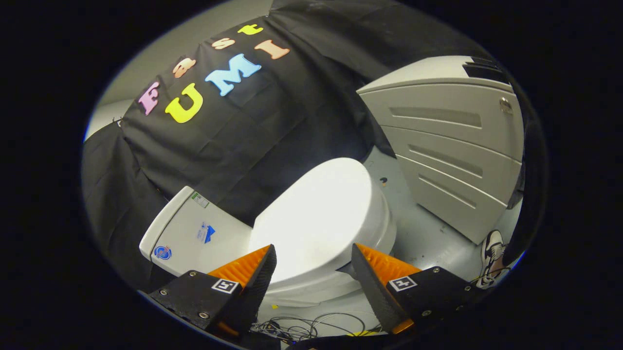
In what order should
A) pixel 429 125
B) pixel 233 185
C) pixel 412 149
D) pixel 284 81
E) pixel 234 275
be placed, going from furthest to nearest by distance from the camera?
pixel 233 185, pixel 284 81, pixel 412 149, pixel 429 125, pixel 234 275

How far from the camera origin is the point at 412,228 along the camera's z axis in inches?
19.44

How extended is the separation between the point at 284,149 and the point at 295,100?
0.37 meters

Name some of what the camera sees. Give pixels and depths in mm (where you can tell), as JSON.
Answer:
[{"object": "white boxy tank", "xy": [194, 233], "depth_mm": 302}, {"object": "grey ribbed cabinet", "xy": [452, 146]}, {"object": "white toilet bowl", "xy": [340, 287]}, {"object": "smooth white oval toilet lid", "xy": [319, 219]}]

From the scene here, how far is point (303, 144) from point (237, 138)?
1.383ft

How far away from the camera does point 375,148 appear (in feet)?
3.43

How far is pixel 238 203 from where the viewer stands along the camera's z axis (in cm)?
101.6

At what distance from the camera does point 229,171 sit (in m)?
0.93

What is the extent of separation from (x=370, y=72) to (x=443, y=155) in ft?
2.46

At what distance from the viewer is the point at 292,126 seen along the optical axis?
91.1 cm

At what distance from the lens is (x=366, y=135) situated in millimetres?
1040

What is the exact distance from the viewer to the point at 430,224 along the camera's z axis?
17.90 inches

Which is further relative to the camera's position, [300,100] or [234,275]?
[300,100]

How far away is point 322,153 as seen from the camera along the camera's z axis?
3.354 feet

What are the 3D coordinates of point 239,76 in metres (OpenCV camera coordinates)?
(-0.499, -0.785, 0.723)

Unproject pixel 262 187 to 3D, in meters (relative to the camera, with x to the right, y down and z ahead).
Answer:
(-0.357, 0.044, 1.017)

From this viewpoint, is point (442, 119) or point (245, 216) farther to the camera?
point (245, 216)

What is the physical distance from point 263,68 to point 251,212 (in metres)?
1.16
